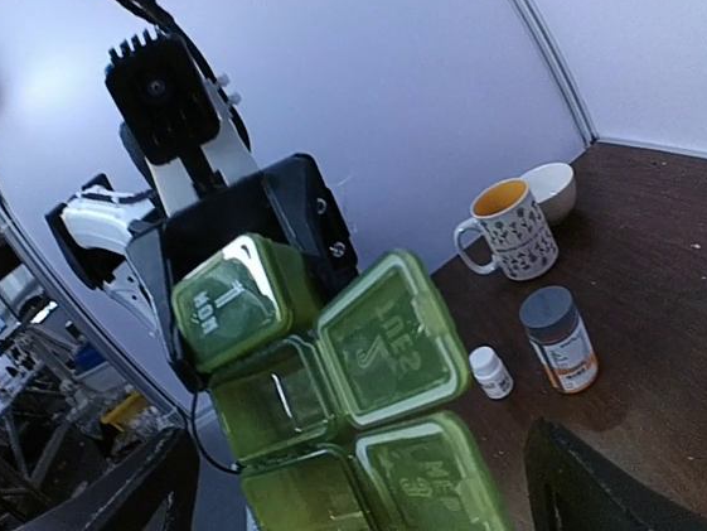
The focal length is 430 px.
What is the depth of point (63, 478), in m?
2.528
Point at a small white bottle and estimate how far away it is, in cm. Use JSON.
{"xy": [489, 370], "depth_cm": 41.1}
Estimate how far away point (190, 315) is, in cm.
11.6
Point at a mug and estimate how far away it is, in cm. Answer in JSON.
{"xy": [505, 215], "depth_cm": 51.1}
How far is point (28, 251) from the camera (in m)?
0.617
